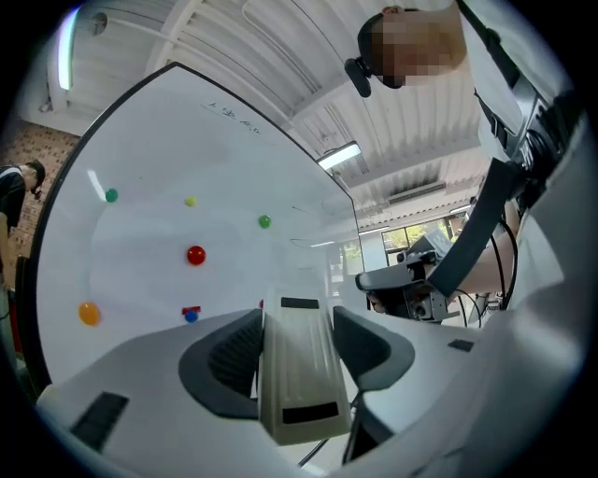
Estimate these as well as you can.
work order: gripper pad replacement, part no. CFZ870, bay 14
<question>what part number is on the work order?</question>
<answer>CFZ870</answer>
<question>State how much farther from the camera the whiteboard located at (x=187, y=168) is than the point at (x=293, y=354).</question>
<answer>0.13 m</answer>
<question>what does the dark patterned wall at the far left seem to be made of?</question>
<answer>it looks like it's made of brick.</answer>
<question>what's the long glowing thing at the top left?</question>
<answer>a ceiling light</answer>
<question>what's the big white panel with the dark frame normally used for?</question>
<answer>it's normally used for writing and drawing on with dry-erase markers.</answer>
